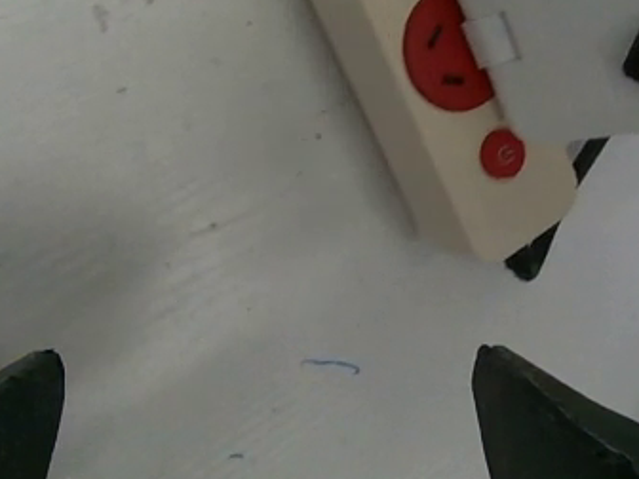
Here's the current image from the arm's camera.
Straight-line distance, the surface at column 202, row 57 to the surface at column 449, row 468?
Around 183 mm.
How far does the surface at column 449, row 468 lie from the point of view of this shot?
Close to 292 mm.
Please tell me the depth of the surface at column 603, row 210 as seen from the camera.
I'd estimate 321 mm.
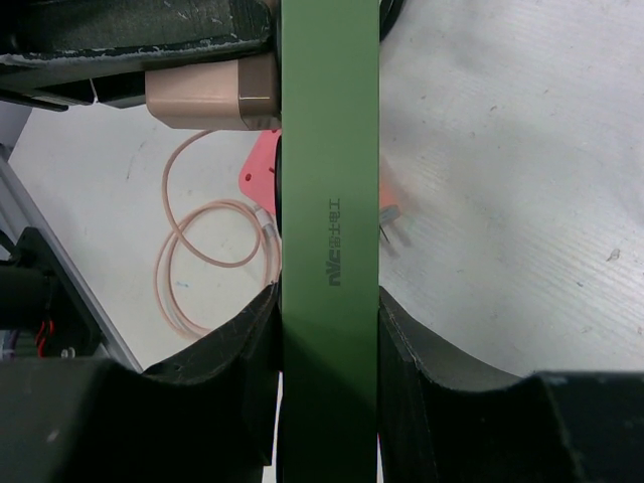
Straight-line distance, the surface at column 325, row 153 to the surface at column 628, row 238?
Around 160 mm.
How far does the surface at column 230, row 184 lie from the point of view of this shot?
Close to 320 mm.
Please tell me the depth of the surface at column 544, row 99 as seen from the camera.
I'd estimate 213 mm.
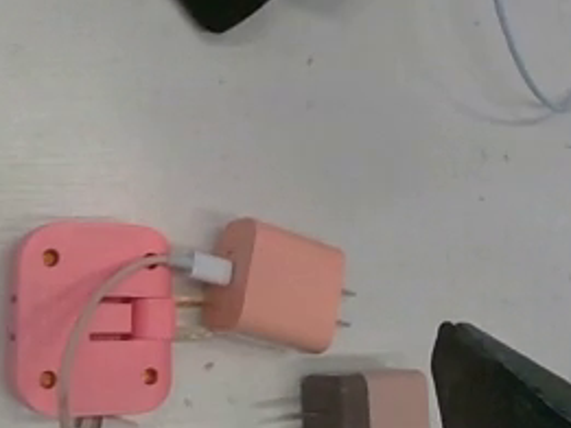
Straight-line distance, the surface at column 475, row 108 to the surface at column 534, row 40?
Around 58 mm.
How far does the surface at column 138, row 173 lie from the point of view of this shot?
Close to 314 mm.
Please tell me the depth of the surface at column 563, row 302 as seen from the camera.
I'd estimate 422 mm.
